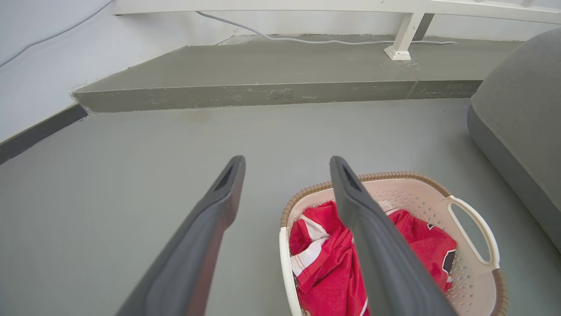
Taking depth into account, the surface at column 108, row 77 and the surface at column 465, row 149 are 105.9 cm apart.
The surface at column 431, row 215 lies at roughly 37.0 cm from the camera.
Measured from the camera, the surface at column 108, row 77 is 62.3 cm away.
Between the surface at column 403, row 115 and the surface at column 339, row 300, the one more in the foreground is the surface at column 339, row 300.
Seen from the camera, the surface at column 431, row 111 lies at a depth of 67.8 cm.
